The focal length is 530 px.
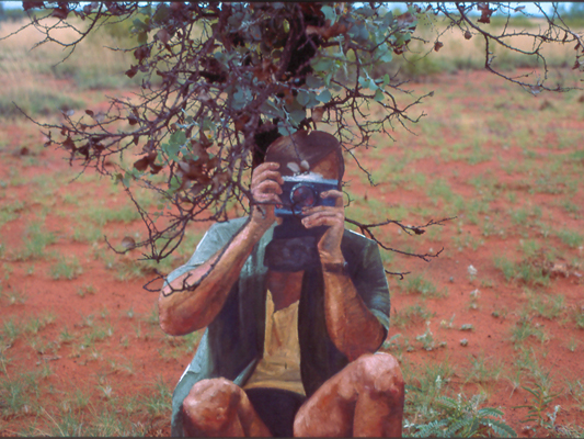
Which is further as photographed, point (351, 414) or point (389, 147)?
point (389, 147)

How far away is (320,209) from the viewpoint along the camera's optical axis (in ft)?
6.04

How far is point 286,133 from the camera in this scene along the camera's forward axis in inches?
75.5

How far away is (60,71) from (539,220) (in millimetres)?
11979

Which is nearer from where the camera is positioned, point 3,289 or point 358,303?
point 358,303

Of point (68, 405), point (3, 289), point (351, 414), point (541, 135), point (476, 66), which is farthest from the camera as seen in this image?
point (476, 66)

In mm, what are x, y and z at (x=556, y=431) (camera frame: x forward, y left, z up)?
(2854, -1427, -1146)

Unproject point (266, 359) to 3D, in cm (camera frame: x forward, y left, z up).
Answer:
(208, 10, -54)

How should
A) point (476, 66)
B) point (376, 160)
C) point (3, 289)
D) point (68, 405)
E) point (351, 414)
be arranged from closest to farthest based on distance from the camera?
point (351, 414) < point (68, 405) < point (3, 289) < point (376, 160) < point (476, 66)

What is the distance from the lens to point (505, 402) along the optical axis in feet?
10.3

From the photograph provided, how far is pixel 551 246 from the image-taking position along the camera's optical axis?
544 centimetres

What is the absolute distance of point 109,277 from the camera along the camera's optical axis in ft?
15.7

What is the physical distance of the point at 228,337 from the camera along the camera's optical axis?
199 cm

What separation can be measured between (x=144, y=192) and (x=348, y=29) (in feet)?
18.1

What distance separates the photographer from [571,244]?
5412 mm

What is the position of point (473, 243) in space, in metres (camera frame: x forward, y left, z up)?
(5.46, -1.87, -0.24)

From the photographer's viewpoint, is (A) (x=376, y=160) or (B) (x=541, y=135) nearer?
(A) (x=376, y=160)

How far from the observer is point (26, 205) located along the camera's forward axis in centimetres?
627

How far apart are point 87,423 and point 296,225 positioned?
1795 mm

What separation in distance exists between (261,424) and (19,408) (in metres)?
1.76

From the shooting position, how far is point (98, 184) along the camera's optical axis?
7.36 metres

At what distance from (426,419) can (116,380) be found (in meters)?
1.91

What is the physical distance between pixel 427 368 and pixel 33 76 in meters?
10.7
